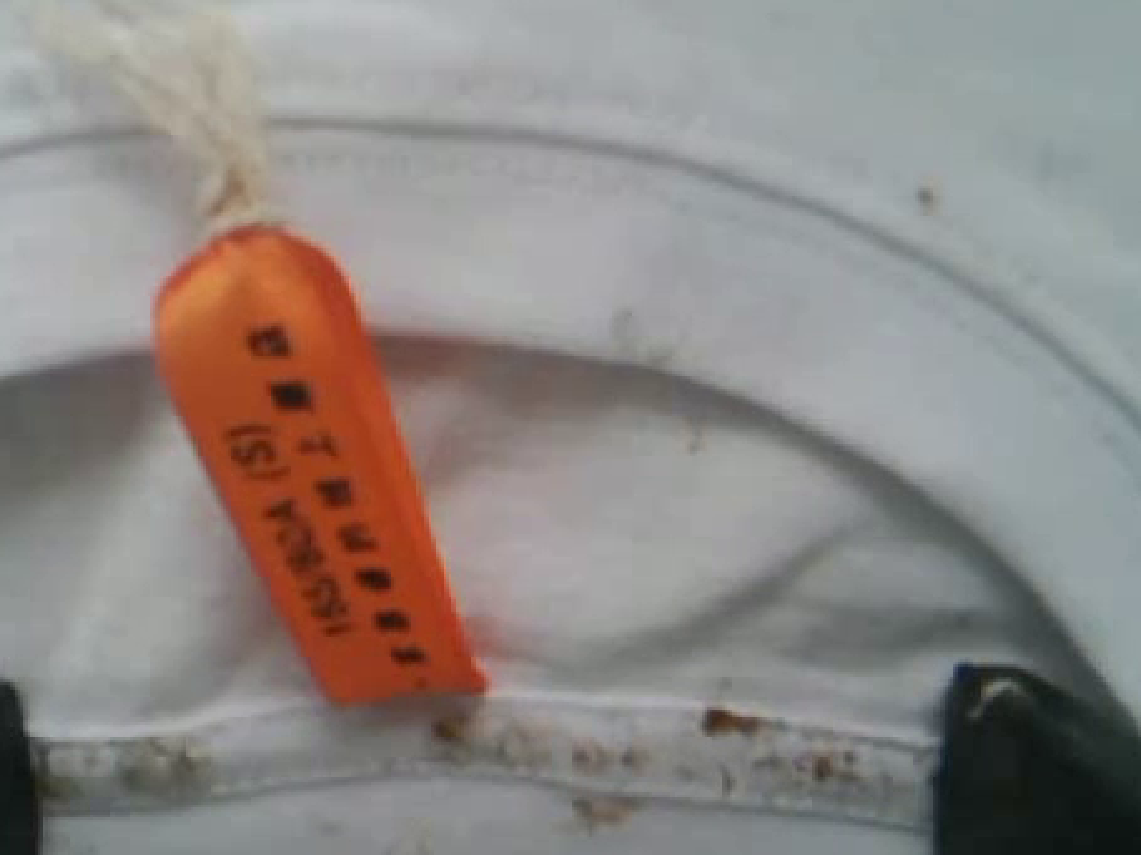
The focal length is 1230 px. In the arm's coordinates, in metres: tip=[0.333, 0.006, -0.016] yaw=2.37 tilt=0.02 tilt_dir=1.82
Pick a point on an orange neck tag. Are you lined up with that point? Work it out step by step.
Orange neck tag: pixel (317, 470)
Spot straight below the gripper: (482, 749)
Error right in the picture: about -0.014 m
Error up in the picture: about 0.036 m
Picture right, in the arm's axes = (cos(yaw), sin(yaw)) = (cos(2.37), sin(2.37)) = (-0.717, 0.697)
Picture up, in the arm's axes = (-sin(yaw), cos(yaw)) = (-0.697, -0.717)
Move = error right * picture right + error up * picture up = -0.014 * (-0.717, 0.697) + 0.036 * (-0.697, -0.717) = (-0.015, -0.036) m
Target = tip + move = (0.333, 0.006) + (-0.015, -0.036) = (0.318, -0.030) m
Distance to move = sqrt((-0.015)^2 + (-0.036)^2) = 0.039 m
Lined up (within 0.02 m)? 0.039 >= 0.02, so no
